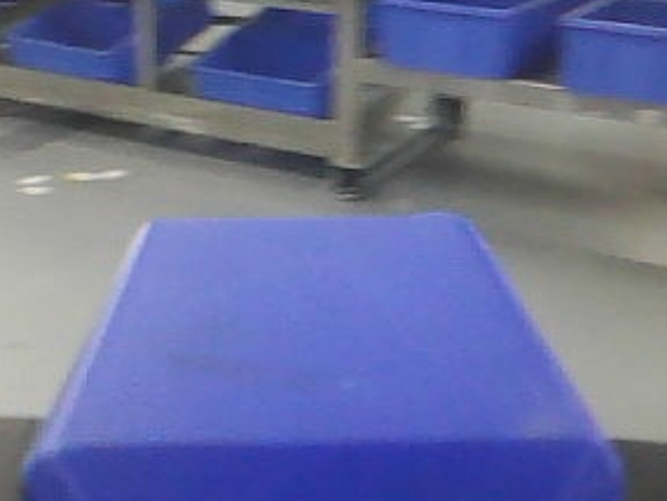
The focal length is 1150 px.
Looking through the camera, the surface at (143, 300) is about 113 mm away.
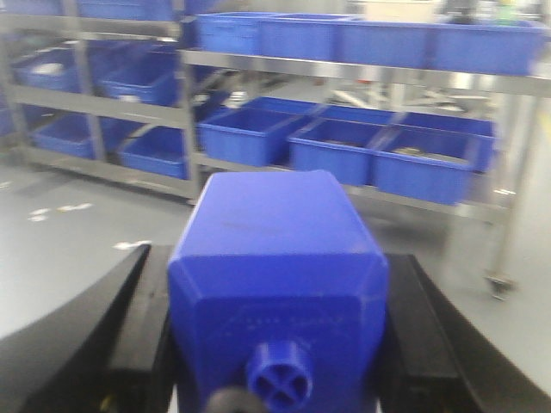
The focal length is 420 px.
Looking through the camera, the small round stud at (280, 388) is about 80 mm away.
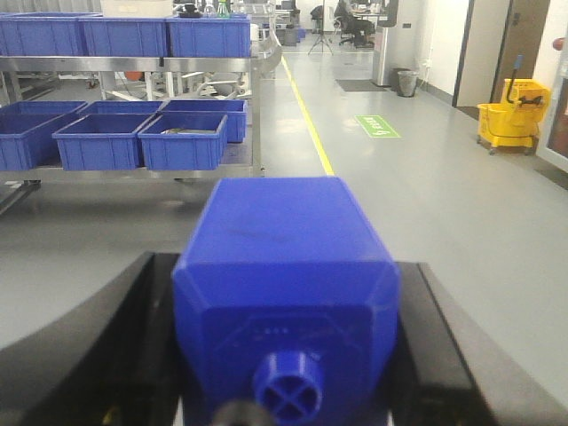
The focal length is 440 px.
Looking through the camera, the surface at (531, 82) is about 3108 mm away.
